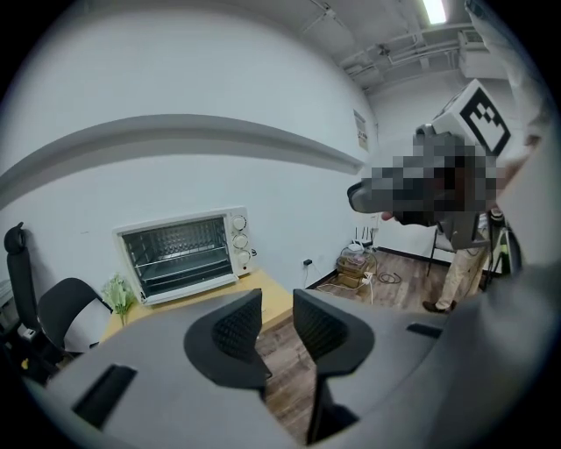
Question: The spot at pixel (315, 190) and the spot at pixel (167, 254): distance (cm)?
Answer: Straight line: 123.3 centimetres.

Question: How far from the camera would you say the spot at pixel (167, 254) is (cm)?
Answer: Somewhere near 50.7 centimetres.

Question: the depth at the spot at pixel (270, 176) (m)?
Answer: I'd say 0.957 metres.

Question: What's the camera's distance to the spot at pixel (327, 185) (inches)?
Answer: It's about 53.1 inches away.

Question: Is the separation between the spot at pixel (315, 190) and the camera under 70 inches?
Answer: yes

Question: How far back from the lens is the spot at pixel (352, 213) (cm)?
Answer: Around 173.4 centimetres.

